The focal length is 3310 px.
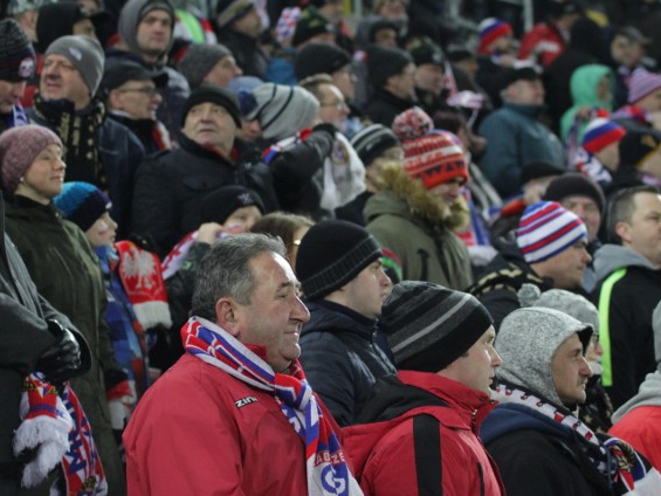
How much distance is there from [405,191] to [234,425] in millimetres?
7535

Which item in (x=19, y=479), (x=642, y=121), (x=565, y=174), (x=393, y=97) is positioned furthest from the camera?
(x=642, y=121)

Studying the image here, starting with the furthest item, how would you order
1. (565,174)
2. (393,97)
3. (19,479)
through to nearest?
1. (393,97)
2. (565,174)
3. (19,479)

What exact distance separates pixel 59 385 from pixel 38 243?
165 centimetres

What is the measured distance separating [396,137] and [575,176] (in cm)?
108

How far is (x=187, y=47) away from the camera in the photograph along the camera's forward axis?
21.9 meters

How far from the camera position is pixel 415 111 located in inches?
810

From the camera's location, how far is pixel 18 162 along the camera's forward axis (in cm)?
1287

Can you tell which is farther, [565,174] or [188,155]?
[565,174]

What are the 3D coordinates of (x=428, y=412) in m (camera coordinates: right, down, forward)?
(0.29, 0.49, 9.90)

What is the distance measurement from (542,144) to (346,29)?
16.3ft

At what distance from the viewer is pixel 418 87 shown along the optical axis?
86.0 feet

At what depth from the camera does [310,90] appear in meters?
20.9

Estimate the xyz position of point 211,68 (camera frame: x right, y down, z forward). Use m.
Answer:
(-0.73, -1.10, 20.39)

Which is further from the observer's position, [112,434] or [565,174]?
[565,174]

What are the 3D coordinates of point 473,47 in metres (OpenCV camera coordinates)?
(1.59, -2.23, 36.89)

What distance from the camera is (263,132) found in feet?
63.1

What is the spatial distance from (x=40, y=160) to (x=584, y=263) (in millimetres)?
4134

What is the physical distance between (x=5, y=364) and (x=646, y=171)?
1442cm

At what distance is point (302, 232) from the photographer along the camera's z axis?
536 inches

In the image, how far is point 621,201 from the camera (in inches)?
692

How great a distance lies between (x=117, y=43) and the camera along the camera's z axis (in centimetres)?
2202

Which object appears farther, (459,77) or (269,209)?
(459,77)
